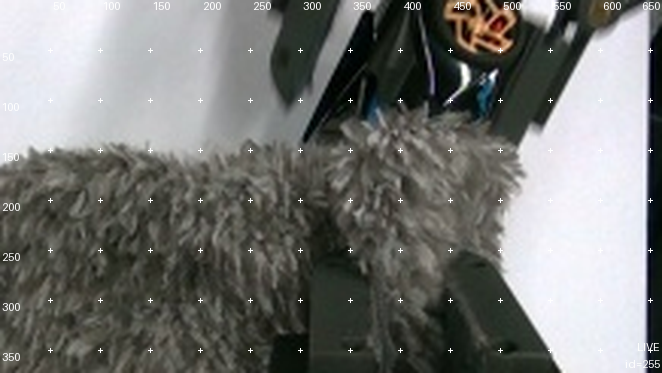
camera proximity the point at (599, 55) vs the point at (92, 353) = the point at (92, 353)
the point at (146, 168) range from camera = 12.6 centimetres
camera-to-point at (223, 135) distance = 19.4 centimetres
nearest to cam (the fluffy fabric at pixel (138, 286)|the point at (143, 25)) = the fluffy fabric at pixel (138, 286)
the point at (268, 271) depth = 11.0 centimetres
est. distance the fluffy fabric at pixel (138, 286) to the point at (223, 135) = 8.2 centimetres
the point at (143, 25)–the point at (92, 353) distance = 11.6 centimetres
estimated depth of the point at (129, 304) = 11.8 centimetres
